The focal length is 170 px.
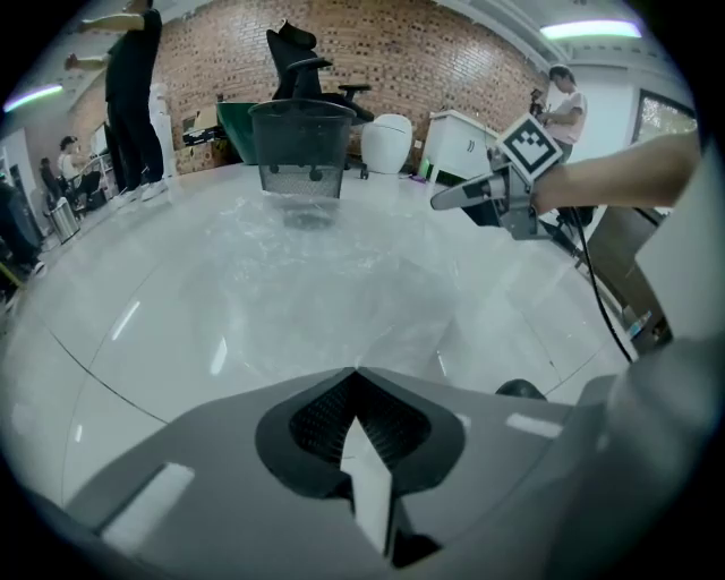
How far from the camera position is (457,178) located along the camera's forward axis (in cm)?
186.2

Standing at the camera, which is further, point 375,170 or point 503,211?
point 375,170

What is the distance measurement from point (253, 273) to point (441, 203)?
338mm

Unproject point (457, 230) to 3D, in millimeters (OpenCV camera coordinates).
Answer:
(378, -222, 583)

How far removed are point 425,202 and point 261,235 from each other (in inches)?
31.86

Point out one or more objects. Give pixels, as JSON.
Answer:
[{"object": "black mesh wastebasket", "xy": [300, 147]}, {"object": "clear trash bag", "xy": [317, 283]}]

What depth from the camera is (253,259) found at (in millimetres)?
302

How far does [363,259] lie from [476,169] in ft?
7.180

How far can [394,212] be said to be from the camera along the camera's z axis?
1.945 ft

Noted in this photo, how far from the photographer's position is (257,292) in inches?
9.91

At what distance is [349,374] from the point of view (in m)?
0.100

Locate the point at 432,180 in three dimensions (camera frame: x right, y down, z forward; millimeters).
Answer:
(806, -1176, 1599)

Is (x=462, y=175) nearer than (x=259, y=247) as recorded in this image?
No

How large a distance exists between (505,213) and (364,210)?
1.446 feet

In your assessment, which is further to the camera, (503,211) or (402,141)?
(402,141)

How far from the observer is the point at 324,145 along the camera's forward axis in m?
0.286

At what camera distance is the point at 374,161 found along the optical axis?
1350 mm

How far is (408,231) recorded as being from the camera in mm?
487
